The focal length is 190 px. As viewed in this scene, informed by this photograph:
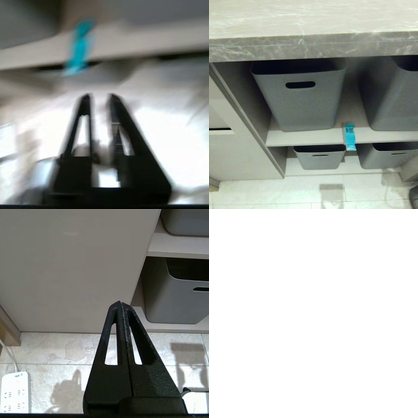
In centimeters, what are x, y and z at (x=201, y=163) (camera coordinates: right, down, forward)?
(35.4, 21.9, 73.1)

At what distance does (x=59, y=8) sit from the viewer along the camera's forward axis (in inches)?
16.96

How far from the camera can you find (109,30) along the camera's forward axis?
1.336 feet

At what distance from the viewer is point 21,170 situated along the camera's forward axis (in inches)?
40.75

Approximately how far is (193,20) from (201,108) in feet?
1.60

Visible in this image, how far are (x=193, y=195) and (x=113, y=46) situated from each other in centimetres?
64.5

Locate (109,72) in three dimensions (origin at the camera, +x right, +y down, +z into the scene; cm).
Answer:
(1.6, -10.8, 63.4)

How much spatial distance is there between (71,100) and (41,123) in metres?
0.23

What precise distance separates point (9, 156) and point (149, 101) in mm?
852

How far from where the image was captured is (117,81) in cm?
76.6

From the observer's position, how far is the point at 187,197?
0.74 m

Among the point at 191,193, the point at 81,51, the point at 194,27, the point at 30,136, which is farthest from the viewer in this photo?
the point at 30,136

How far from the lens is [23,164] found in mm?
1033

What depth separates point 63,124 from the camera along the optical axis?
3.130ft

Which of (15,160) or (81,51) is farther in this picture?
(15,160)

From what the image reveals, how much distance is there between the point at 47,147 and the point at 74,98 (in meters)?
0.30

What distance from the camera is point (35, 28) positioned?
1.347 feet

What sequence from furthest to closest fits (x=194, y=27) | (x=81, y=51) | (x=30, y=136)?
(x=30, y=136), (x=81, y=51), (x=194, y=27)

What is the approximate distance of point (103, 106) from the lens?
0.89 metres

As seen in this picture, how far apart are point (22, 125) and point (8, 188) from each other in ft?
1.31

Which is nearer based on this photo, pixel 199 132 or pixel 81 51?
pixel 81 51

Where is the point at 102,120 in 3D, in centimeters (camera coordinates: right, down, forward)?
(-1.4, 7.5, 88.5)

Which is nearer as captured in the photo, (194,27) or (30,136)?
(194,27)
